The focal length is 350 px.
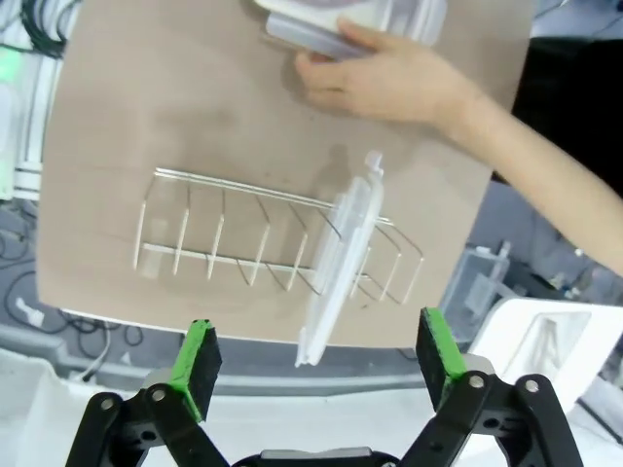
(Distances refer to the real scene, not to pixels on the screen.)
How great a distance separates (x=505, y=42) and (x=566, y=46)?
0.574 ft

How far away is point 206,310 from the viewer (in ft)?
1.443

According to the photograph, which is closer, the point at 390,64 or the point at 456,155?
the point at 390,64

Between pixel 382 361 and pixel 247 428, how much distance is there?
88.6cm

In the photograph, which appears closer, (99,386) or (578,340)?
(578,340)

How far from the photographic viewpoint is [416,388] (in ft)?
6.979

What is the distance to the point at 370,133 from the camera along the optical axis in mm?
419

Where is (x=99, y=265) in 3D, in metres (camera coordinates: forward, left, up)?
(0.373, 0.255, -0.029)

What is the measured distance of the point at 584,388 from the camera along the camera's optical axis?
3.857 ft

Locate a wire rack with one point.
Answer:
[225,244]

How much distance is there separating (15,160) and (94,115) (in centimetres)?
23.6

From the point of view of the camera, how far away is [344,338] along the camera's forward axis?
0.529 metres

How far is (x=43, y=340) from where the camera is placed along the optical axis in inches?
47.82

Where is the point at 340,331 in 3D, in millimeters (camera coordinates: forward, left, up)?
(521, -42, -136)

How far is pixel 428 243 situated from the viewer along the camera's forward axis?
511 mm

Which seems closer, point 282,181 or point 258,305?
point 282,181

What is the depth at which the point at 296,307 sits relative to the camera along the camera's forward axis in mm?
478

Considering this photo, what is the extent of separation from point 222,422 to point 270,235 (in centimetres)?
141.8
